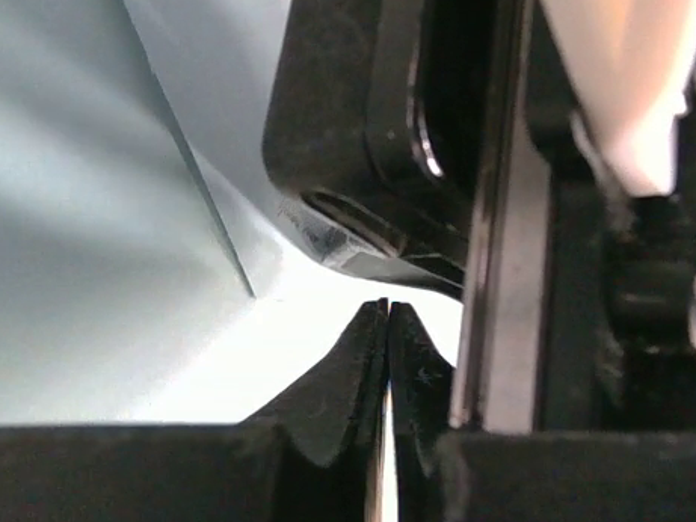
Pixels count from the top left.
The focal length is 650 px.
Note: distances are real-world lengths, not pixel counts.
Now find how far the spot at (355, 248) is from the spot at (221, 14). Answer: It's about 54 mm.
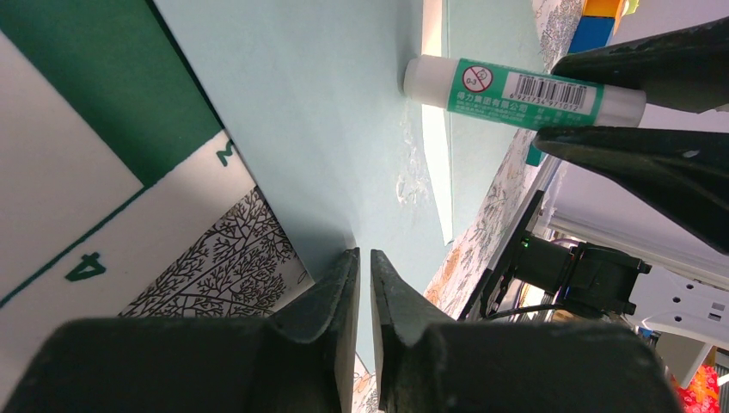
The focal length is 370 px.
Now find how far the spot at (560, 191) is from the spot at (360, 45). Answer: It's about 789 mm.
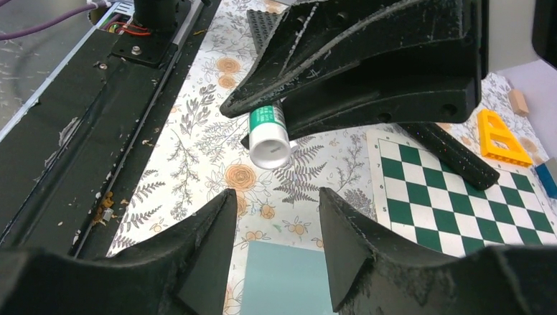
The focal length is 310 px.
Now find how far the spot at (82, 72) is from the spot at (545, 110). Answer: It's about 860 mm.
